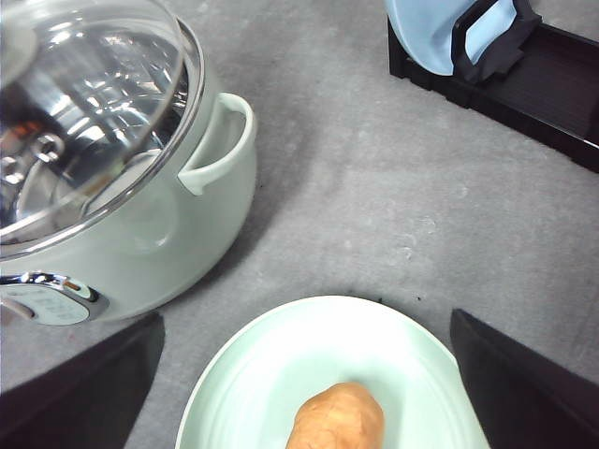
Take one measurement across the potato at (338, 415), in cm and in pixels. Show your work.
True size ≈ 5.2 cm
Endpoints: (296, 415), (383, 415)
Size in the image = 383 - 296 = 87 px
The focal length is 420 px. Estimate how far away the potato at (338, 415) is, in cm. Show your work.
Depth = focal length × true size / size in the image = 420 × 5.2 / 87 = 25.1 cm
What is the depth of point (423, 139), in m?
0.39
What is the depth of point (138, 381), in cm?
10.6
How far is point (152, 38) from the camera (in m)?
0.35
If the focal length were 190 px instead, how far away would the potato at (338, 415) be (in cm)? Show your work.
Depth = focal length × true size / size in the image = 190 × 5.2 / 87 = 11.4 cm
